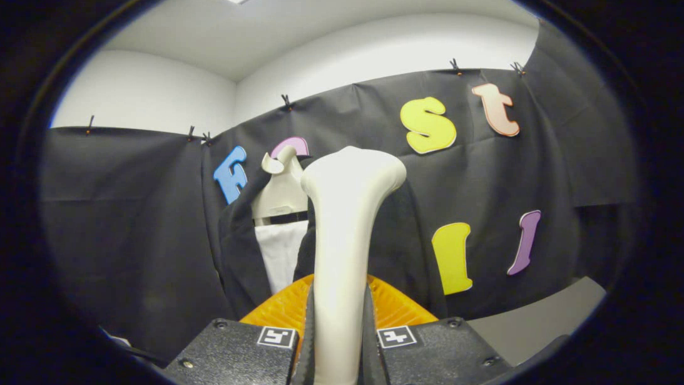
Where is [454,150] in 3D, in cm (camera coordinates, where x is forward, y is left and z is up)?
(61.5, -39.5, 17.0)

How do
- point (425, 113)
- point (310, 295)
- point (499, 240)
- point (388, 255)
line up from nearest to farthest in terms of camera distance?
1. point (310, 295)
2. point (388, 255)
3. point (499, 240)
4. point (425, 113)

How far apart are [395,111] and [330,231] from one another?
0.720m

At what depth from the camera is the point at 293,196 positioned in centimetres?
32.5

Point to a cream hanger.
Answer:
(281, 186)

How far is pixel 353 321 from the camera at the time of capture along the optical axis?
0.087m

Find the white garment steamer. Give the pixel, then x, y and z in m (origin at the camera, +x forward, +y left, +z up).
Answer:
(343, 248), at (0.114, -0.001, -0.038)

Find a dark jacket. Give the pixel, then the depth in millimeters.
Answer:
[236, 248], 305 millimeters

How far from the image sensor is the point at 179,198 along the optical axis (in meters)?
0.754

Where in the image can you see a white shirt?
[280, 251]

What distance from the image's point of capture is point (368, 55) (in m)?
0.831

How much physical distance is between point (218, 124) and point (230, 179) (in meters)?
0.751

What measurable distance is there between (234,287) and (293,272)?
0.142 meters

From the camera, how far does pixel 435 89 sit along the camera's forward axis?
2.131 feet

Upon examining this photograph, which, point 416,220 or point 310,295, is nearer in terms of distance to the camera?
point 310,295

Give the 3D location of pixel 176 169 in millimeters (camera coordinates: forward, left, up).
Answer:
(772, 857, 142)

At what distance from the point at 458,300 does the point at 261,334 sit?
0.789 m

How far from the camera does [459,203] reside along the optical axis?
594mm

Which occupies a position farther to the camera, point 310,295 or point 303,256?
point 303,256

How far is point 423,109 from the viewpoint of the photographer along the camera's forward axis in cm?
65.9

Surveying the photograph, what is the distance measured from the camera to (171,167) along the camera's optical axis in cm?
73.9
